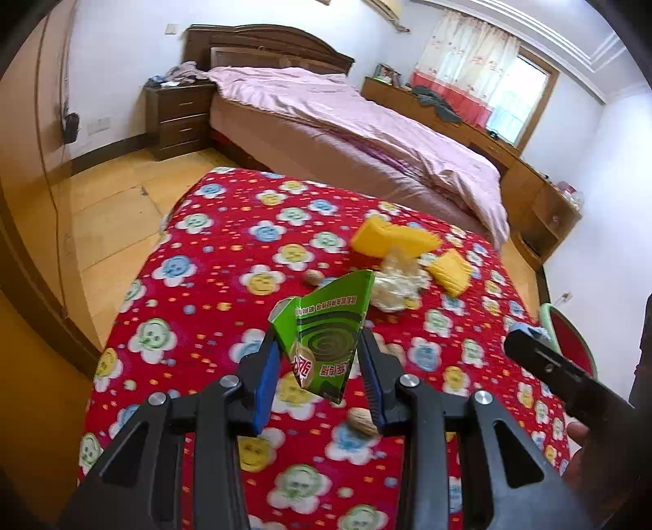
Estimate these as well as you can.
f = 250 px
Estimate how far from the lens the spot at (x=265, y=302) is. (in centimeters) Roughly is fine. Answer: 21
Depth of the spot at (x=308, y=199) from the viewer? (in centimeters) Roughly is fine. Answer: 35
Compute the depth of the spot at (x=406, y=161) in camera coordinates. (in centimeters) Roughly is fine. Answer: 91
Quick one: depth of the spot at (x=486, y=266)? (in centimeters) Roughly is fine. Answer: 38
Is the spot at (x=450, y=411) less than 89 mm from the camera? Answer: yep
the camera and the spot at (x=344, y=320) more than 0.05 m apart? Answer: yep
